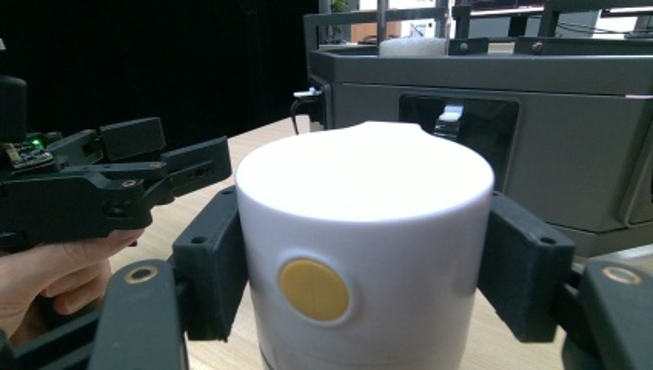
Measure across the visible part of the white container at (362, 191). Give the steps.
True span ≈ 5.3 cm
Edge pixels: (245, 245), (482, 245)
Span in the image = 482 - 245 = 237 px
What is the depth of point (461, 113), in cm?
23.7
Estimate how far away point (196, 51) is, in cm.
140.9
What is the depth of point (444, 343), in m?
0.074
